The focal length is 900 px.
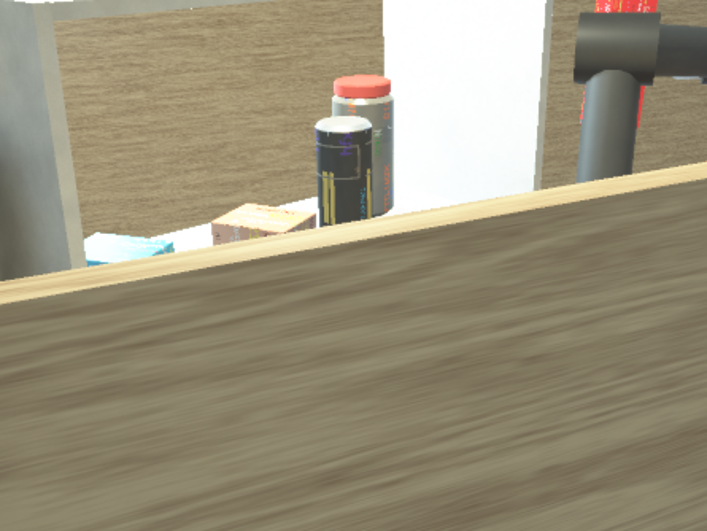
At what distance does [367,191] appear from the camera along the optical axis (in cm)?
85.7

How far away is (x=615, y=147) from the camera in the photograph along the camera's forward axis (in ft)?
3.514

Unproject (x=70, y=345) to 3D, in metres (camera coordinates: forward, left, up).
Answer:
(0.289, 0.092, -0.026)

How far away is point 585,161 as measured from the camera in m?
1.088

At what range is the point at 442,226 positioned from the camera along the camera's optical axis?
33.9 centimetres

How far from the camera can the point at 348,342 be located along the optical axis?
337 millimetres

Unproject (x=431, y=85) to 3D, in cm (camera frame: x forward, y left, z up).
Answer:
(104.1, -8.9, 20.7)

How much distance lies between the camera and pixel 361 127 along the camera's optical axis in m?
0.831

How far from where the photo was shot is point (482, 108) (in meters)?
0.988

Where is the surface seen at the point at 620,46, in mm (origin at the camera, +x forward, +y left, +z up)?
(1048, -306, 250)

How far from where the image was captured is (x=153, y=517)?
0.324 meters

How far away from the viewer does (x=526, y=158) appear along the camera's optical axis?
95.6 centimetres
